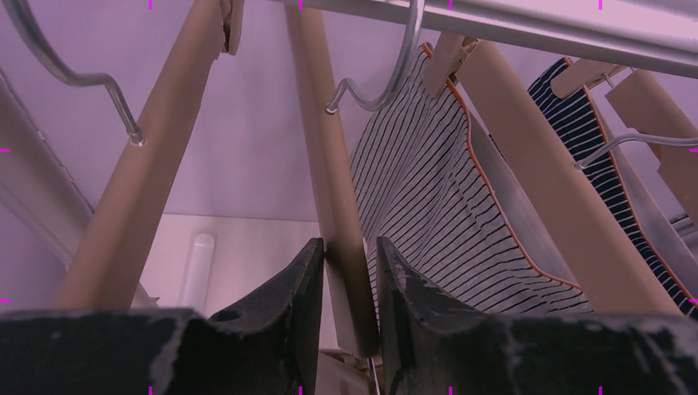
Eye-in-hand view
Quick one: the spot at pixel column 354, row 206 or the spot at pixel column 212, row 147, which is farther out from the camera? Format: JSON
{"result": "spot at pixel column 212, row 147"}

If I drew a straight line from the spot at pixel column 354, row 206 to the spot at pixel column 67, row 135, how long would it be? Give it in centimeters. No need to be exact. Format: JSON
{"result_cm": 44}

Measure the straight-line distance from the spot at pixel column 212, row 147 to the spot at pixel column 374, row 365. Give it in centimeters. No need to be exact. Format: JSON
{"result_cm": 40}

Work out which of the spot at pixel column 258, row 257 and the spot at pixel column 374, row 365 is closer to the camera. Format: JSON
{"result": "spot at pixel column 374, row 365"}

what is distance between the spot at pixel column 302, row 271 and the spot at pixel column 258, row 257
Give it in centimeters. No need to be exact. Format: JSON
{"result_cm": 51}

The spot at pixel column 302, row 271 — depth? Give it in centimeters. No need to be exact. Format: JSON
{"result_cm": 10}

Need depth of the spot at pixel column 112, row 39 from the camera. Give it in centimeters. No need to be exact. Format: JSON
{"result_cm": 32}

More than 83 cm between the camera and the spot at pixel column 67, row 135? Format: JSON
{"result": false}

